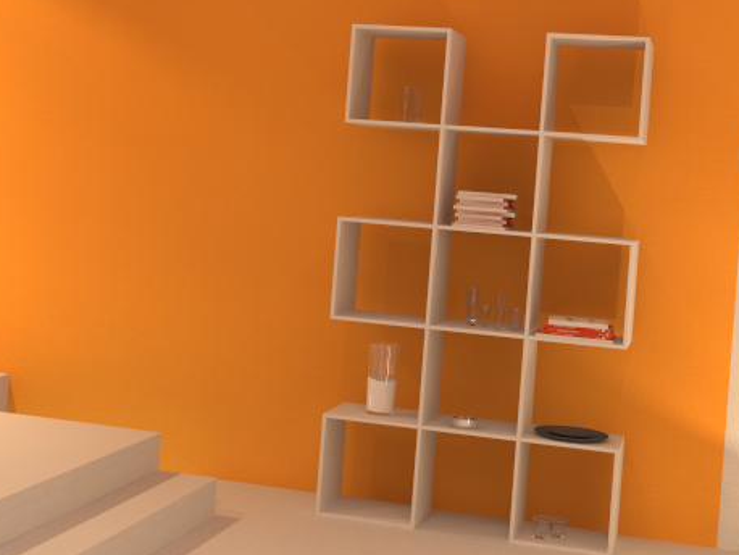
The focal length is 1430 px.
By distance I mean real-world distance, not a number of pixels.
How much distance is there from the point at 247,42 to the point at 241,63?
10 centimetres

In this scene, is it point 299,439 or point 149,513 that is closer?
point 149,513

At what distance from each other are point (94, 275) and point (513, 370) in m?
1.95

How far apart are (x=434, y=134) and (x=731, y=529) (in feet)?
6.58

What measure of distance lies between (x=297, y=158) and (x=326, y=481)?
54.8 inches

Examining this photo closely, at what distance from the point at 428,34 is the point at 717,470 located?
211 centimetres

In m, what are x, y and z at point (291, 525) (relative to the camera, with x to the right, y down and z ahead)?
(-0.31, 0.97, 5.69)

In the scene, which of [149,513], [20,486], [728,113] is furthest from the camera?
[728,113]

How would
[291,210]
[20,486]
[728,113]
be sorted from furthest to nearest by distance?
1. [291,210]
2. [728,113]
3. [20,486]

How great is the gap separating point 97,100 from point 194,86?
1.55 feet

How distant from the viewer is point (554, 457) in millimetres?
6048

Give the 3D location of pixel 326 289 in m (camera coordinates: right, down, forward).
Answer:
(-0.19, 0.05, 6.24)

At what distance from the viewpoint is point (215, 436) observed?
6.39 m

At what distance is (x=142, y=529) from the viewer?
4.99 m

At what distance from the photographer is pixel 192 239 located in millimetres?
6375

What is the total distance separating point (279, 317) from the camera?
6.30 metres

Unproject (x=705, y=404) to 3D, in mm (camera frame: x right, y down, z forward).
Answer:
(1356, 506, 5895)

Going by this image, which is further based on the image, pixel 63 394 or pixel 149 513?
pixel 63 394

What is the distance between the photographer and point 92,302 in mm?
6503

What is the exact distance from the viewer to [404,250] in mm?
6153

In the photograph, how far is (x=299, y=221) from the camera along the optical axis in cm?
626

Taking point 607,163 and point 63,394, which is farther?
point 63,394

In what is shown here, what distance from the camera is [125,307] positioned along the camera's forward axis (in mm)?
6466
